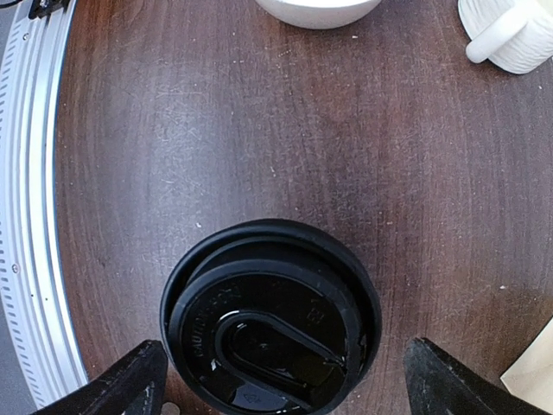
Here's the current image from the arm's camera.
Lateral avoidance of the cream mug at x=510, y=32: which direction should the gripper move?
left

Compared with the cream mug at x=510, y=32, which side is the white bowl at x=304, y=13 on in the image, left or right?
left

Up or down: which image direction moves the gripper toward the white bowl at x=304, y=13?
up

